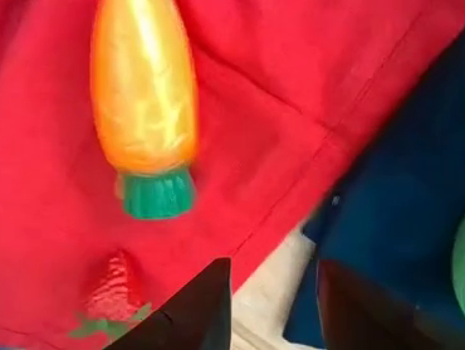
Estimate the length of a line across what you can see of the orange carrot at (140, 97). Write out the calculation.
True size ≈ 3.7 cm
Endpoints: (94, 99), (195, 96)
Size in the image = √((195 − 94)² + (99 − 96)²) = 101 px
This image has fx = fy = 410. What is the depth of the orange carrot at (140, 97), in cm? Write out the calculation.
Distance from the camera = focal length × true size ÷ size in the image = 410 × 3.7 ÷ 101 = 15.0 cm
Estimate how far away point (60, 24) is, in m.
0.157
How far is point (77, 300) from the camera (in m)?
0.233
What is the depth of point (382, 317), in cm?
7.0
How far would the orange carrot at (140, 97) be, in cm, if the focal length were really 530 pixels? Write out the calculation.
Distance from the camera = focal length × true size ÷ size in the image = 530 × 3.7 ÷ 101 = 19.4 cm
